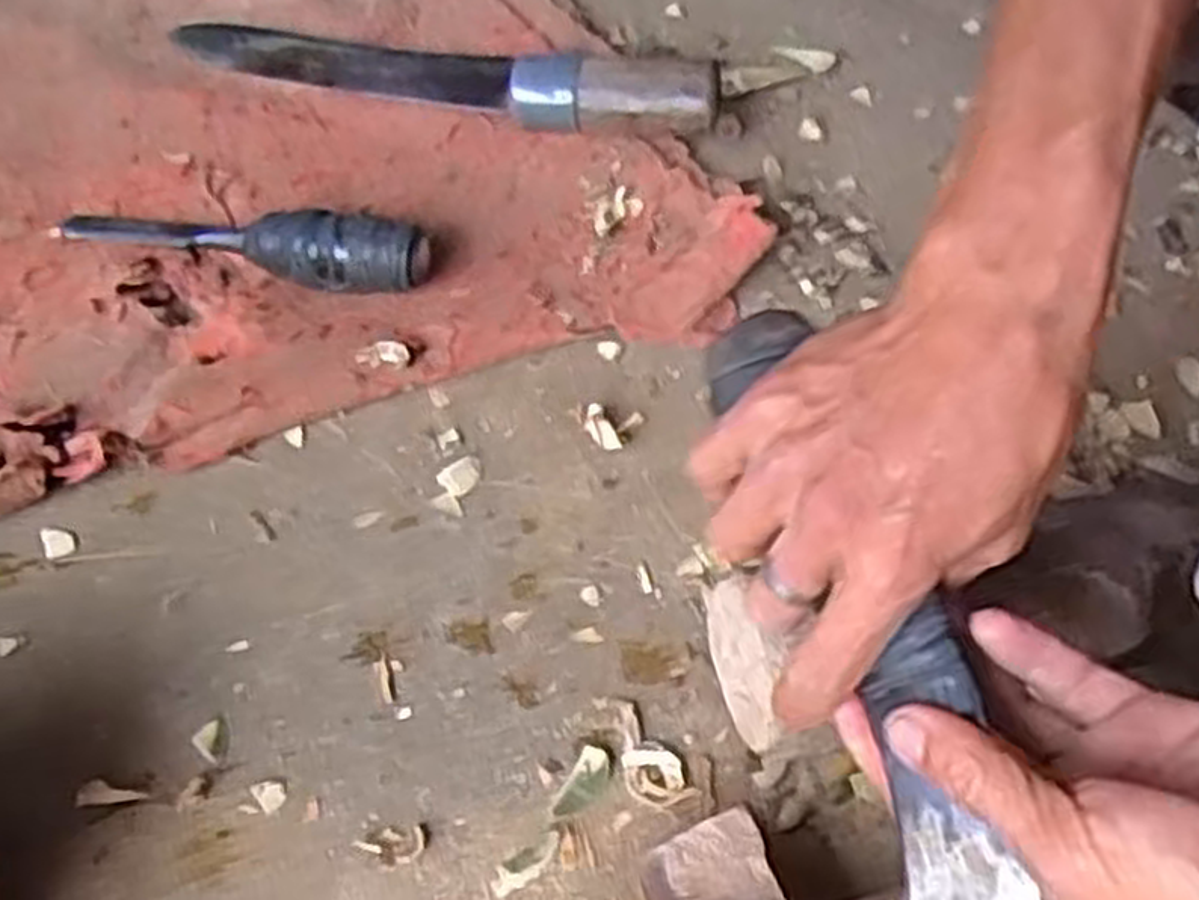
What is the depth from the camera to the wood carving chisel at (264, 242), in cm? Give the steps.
Edges: (66, 219), (432, 263)
Actual span across the view ≈ 18.2 cm
Apparent span = √((432 - 66)² + (263 - 219)²) = 369 px
Focal length ≈ 1200 px
Depth = focal length × actual span / apparent span = 1200 × 18.2 / 369 = 59.2 cm
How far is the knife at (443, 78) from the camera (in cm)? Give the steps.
Edges: (177, 46), (719, 88)
Actual span across the view ≈ 30.1 cm
Apparent span = √((719 - 177)² + (88 - 46)²) = 544 px
Depth = focal length × actual span / apparent span = 1200 × 30.1 / 544 = 66.4 cm
